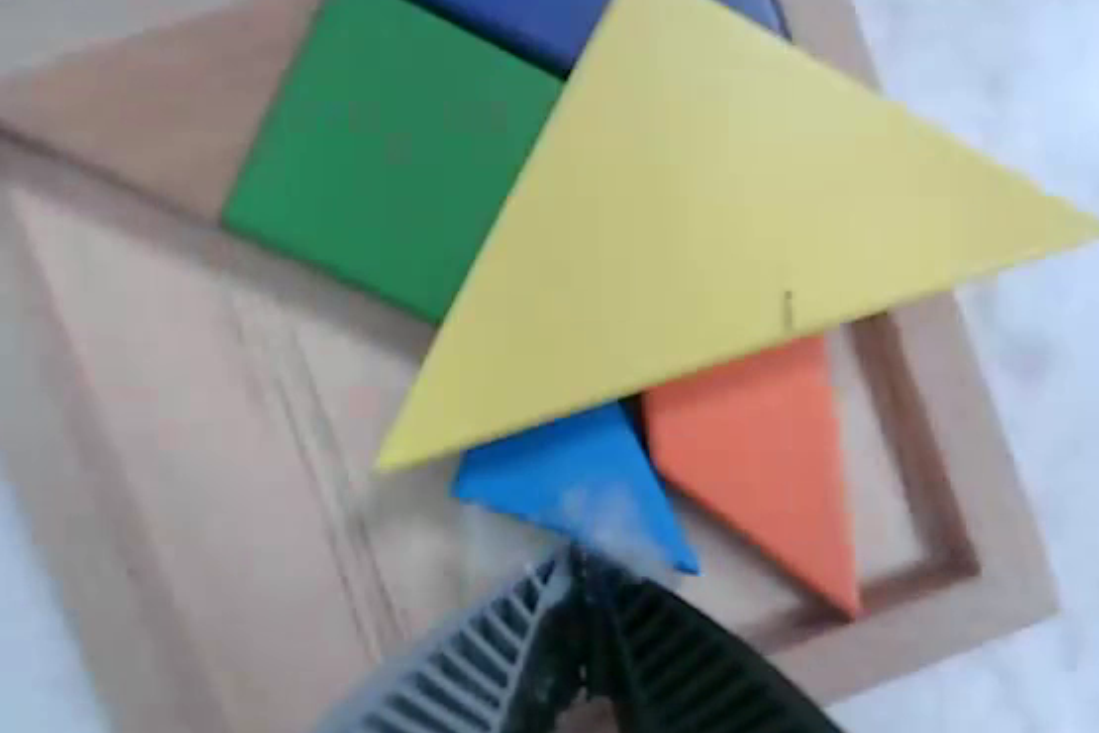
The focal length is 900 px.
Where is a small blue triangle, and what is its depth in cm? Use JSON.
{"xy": [577, 488], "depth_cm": 10.9}
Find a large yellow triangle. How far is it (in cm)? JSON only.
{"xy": [735, 242], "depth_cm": 10.0}
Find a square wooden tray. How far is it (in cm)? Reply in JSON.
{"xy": [177, 535], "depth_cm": 10.9}
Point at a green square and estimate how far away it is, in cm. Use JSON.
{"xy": [397, 139], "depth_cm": 10.4}
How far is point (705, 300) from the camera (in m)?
0.100
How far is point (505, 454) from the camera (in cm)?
10.8
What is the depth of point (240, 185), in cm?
10.2
